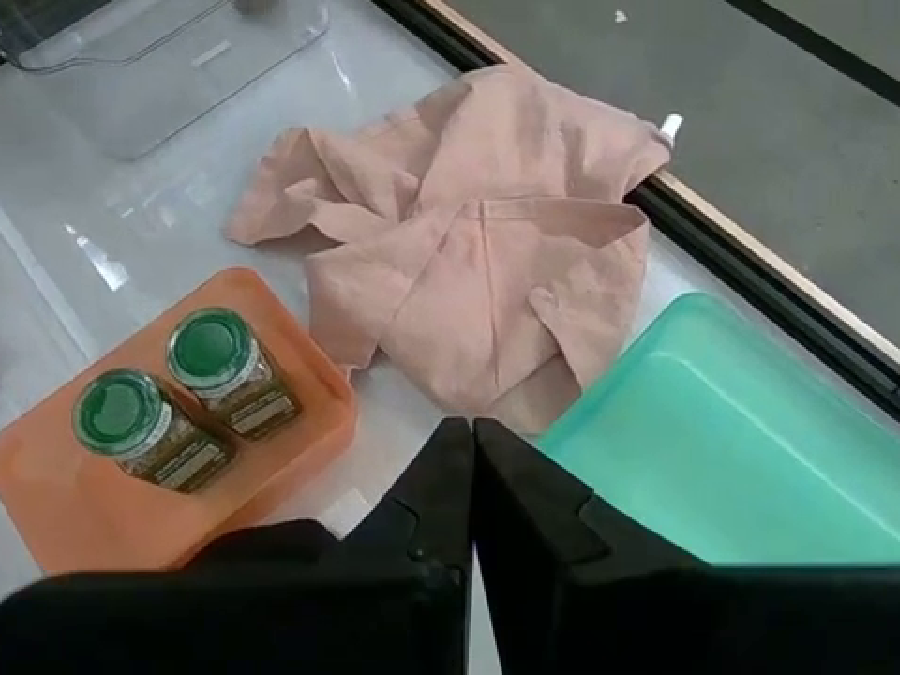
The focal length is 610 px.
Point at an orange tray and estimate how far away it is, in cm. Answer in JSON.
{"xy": [32, 497], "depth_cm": 34.7}
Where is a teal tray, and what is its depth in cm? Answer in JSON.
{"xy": [745, 467], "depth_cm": 37.0}
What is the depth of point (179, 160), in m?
0.498
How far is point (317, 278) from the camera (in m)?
0.386
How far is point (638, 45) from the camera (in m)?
1.659
